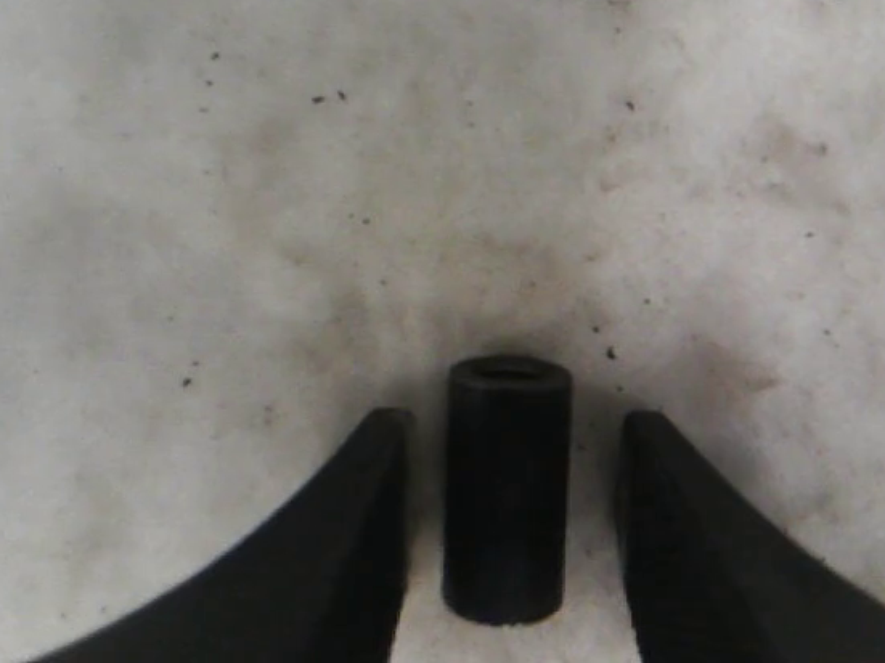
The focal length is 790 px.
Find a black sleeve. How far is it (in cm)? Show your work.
Pixel: (508, 509)
Edges: (501, 625), (511, 356)
Size in pixels = √((511 - 501)² + (625 - 356)²) = 269 px
Real size ≈ 3.7 cm
Depth = focal length × real size / size in pixels = 790 × 3.7 / 269 = 10.9 cm
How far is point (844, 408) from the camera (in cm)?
12.3
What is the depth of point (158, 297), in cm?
12.9
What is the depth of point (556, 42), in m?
0.12
